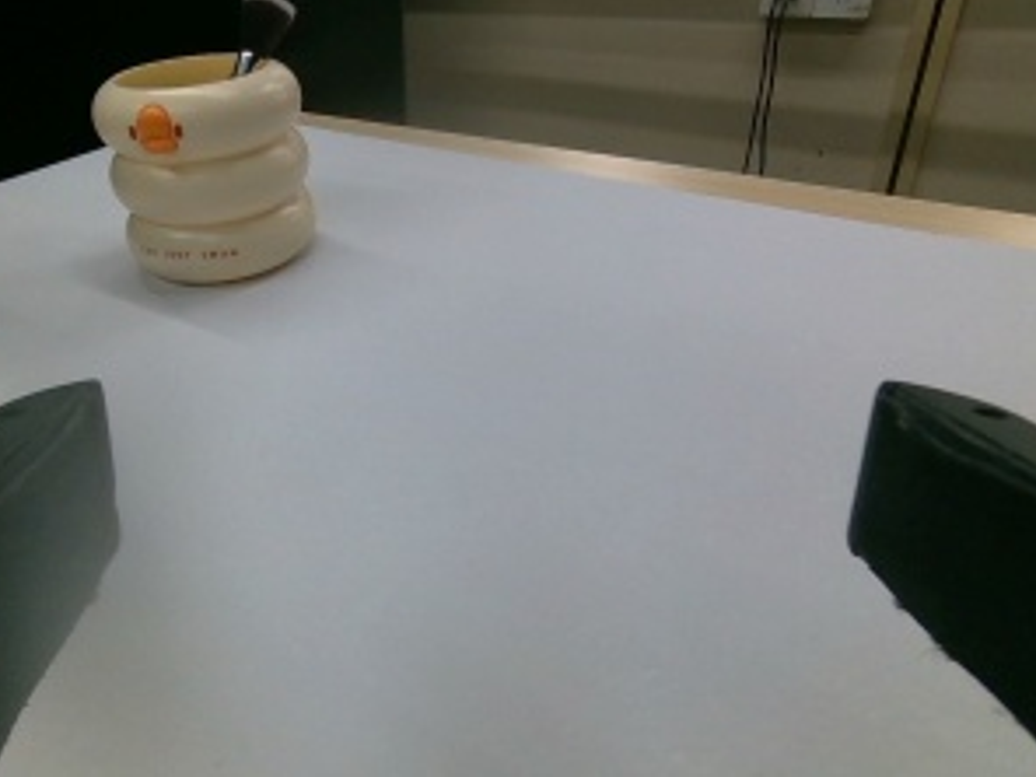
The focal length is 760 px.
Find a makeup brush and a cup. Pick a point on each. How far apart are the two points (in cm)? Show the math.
Makeup brush: at (267, 15), depth ≈ 38.9 cm
Cup: at (208, 166), depth ≈ 35.8 cm
Gap across the image ≈ 8.8 cm
Depth gap = 38.9 − 35.8 = 3.1 cm
Straight-line distance = √(gap across the image² + depth gap²) = √(8.8² + 3.1²) = 9.3 cm
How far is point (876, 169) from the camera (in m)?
1.359
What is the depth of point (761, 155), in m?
1.449
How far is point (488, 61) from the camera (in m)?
1.721
